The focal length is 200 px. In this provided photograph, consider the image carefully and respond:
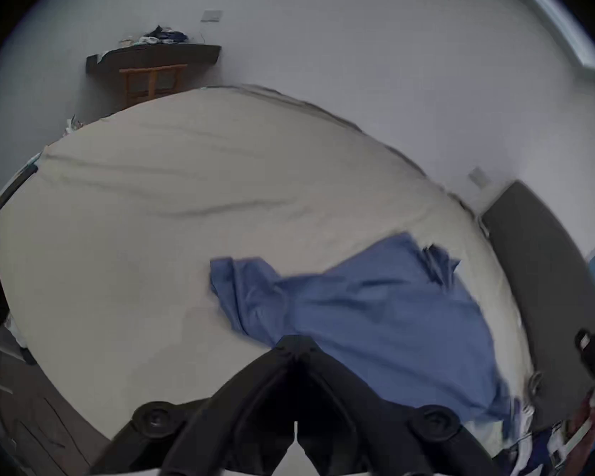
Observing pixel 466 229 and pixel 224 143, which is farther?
pixel 466 229

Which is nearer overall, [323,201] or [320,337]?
[320,337]

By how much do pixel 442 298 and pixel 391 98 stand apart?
1.148 m

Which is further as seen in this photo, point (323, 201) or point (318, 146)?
point (318, 146)

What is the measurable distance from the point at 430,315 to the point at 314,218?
28.4cm

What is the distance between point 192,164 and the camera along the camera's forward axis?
0.349 m

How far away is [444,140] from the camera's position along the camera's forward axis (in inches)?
38.18

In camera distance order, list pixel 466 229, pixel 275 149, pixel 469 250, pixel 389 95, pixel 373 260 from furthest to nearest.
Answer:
pixel 389 95
pixel 466 229
pixel 469 250
pixel 275 149
pixel 373 260

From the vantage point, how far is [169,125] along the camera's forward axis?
0.435 metres

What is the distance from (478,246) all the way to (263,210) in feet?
3.256

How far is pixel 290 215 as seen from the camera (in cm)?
34.7

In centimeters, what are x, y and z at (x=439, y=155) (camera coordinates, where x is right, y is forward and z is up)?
(91.3, 104.2, 55.4)

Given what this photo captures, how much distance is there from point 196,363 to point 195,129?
21.15 inches

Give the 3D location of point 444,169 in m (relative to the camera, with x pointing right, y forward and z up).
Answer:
(0.985, 1.085, 0.476)

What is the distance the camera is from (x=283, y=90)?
108.1 centimetres

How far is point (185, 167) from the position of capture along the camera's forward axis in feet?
1.109

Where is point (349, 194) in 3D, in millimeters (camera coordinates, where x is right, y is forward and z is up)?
(126, 474, 106)

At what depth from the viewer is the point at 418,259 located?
0.400 meters

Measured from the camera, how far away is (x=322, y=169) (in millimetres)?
512

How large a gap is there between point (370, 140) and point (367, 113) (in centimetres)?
23.1

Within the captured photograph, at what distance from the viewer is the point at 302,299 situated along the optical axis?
245 mm

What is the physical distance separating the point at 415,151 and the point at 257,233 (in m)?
1.268

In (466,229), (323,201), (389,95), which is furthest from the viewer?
(389,95)
